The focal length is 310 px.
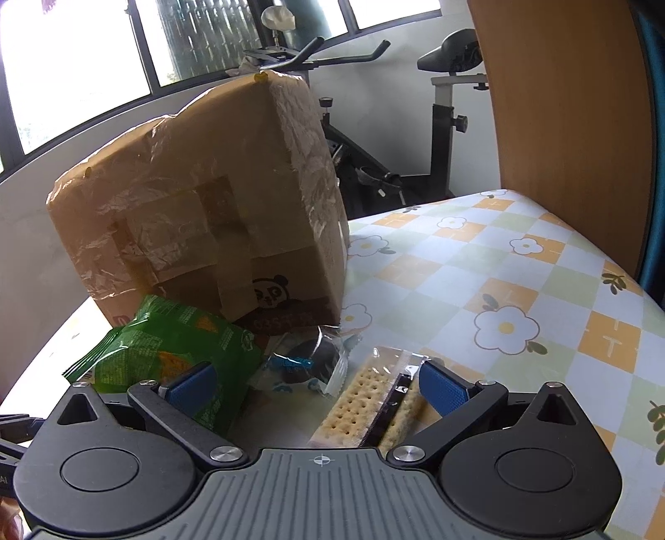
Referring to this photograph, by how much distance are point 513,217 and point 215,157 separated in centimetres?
38.9

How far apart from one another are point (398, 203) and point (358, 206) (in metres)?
0.260

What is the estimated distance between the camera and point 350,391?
0.202m

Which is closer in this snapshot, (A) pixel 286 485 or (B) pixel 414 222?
(A) pixel 286 485

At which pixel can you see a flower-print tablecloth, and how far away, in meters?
(499,270), 0.287 meters

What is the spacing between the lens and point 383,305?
300 mm

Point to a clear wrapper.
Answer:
(312,357)

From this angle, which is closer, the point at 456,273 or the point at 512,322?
the point at 512,322

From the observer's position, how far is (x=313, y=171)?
0.261m

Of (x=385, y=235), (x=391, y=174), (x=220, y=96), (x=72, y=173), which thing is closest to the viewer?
(x=220, y=96)

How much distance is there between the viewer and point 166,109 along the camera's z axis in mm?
1065

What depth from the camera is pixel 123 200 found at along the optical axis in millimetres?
226

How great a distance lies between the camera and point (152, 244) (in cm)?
24.8

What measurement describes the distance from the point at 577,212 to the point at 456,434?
0.586 meters

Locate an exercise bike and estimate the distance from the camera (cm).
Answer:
(441, 104), 75.9 cm

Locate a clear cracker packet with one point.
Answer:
(358, 403)

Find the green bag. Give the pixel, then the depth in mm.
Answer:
(166, 349), 193 mm

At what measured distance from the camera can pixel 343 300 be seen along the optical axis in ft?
1.068

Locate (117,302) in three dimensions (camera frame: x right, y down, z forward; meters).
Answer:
(-0.230, 0.014, 0.303)

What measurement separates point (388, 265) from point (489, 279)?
4.76 inches

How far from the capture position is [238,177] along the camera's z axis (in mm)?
215

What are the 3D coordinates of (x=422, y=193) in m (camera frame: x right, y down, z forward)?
(0.361, -0.336, 1.001)
